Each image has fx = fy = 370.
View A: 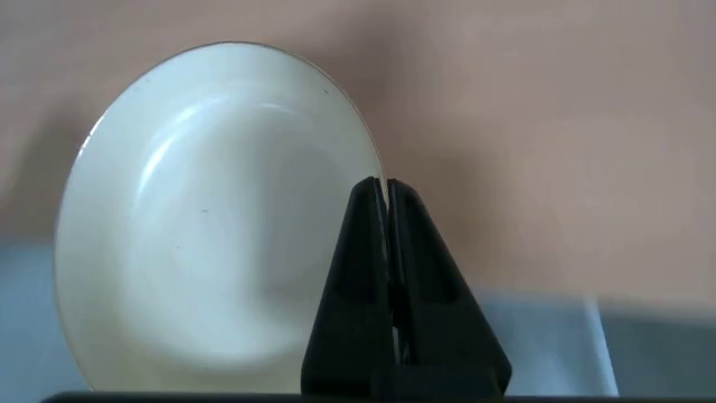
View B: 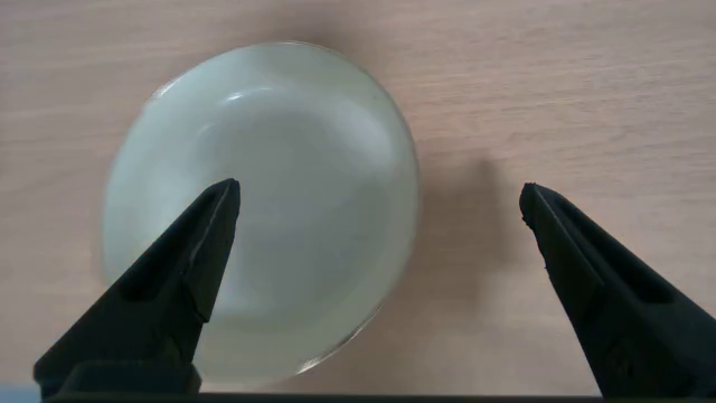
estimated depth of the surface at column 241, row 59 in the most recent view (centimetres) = 18
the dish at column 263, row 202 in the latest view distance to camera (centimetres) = 18
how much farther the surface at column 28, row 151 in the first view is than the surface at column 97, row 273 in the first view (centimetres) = 19
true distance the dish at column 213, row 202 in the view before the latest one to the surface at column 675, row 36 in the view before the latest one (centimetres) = 24
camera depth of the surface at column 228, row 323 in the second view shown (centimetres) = 16
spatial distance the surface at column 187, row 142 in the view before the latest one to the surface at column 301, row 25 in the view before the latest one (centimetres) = 15
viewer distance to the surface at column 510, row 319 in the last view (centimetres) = 14
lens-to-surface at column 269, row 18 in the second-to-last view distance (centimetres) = 29
